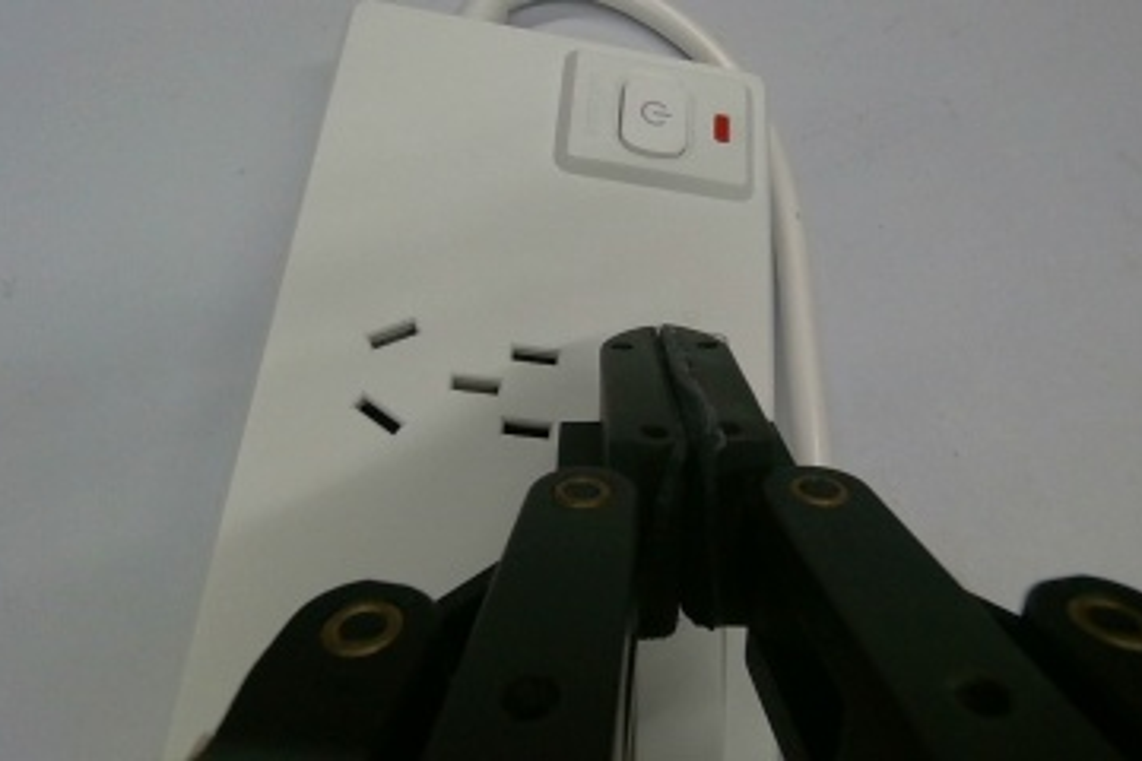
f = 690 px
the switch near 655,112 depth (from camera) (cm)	13
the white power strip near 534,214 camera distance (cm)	12
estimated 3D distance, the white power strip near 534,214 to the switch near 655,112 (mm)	32
